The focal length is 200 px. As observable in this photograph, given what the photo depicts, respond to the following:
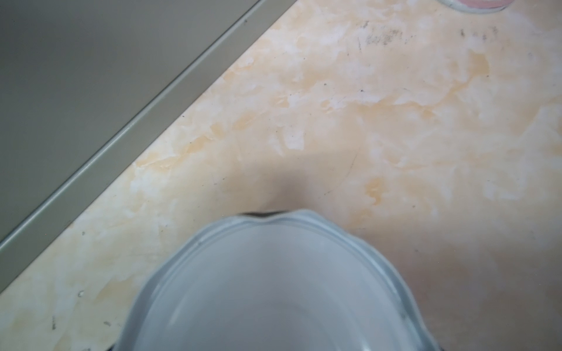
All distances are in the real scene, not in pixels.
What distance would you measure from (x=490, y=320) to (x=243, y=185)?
138mm

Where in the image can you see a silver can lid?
(274, 289)

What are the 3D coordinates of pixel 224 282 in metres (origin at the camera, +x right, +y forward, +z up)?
(-0.017, 0.068, -0.037)

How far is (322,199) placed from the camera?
4.50 inches

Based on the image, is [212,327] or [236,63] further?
[236,63]

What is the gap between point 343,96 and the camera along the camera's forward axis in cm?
13.2

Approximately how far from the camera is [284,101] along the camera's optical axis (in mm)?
133

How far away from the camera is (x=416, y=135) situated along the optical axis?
0.122 metres

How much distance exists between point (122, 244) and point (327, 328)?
11.5cm

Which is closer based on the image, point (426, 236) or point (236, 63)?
point (426, 236)

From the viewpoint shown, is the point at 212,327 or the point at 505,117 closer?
the point at 212,327

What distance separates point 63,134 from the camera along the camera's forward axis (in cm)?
8.9

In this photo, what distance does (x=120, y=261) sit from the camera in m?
0.110

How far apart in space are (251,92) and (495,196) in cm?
15.6

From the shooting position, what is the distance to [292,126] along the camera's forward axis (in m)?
0.128

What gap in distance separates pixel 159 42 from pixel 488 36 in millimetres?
215

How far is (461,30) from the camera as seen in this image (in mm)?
142

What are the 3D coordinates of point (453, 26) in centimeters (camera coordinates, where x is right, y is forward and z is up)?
(13.1, 14.3, 9.5)
